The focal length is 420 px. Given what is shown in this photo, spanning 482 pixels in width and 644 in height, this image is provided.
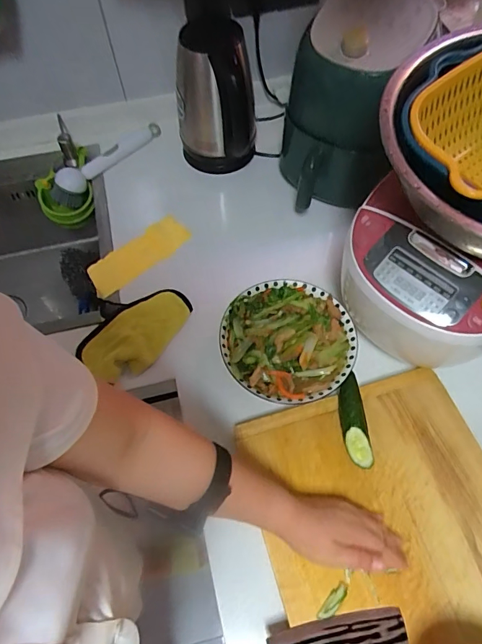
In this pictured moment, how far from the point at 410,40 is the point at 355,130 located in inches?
5.18

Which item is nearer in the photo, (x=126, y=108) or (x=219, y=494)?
(x=219, y=494)

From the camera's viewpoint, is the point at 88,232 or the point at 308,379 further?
the point at 88,232

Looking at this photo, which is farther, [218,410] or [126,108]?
[126,108]

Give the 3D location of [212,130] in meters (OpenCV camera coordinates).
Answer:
(-0.053, -0.356, 0.794)

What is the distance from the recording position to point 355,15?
603mm

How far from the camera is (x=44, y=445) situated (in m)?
0.279

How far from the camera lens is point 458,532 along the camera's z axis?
20.06 inches

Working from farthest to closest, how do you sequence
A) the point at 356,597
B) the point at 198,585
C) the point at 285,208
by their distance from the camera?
the point at 198,585 → the point at 285,208 → the point at 356,597

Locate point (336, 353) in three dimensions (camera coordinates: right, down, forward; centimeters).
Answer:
(13.6, 4.5, 59.7)

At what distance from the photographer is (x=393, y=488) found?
53.6 cm

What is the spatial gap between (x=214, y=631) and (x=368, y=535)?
36.73 inches

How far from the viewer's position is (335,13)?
618mm

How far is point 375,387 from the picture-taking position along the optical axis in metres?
0.608

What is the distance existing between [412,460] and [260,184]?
594mm

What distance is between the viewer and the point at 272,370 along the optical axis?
22.70 inches

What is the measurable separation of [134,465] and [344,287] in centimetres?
40.1

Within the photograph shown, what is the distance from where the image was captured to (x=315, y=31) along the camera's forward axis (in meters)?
0.627

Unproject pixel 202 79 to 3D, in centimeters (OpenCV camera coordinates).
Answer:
(-6.3, -40.2, 71.1)

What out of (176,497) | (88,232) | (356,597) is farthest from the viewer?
(88,232)

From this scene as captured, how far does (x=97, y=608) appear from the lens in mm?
362

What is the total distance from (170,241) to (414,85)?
0.449 meters

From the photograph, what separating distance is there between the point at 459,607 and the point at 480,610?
2.3cm
